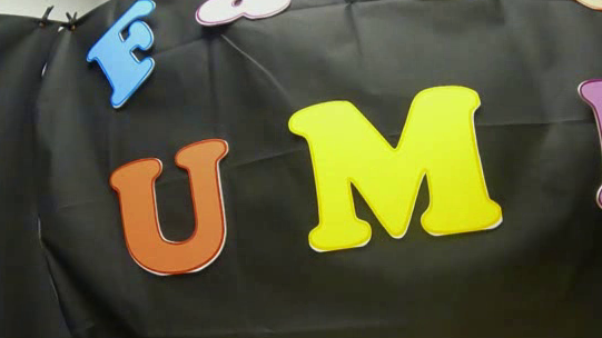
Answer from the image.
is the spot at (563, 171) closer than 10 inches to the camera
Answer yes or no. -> No
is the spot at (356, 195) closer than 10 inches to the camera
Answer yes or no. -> No
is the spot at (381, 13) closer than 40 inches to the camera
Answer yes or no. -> Yes
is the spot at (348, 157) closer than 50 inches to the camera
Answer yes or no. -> Yes
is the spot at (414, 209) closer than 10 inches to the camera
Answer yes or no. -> No
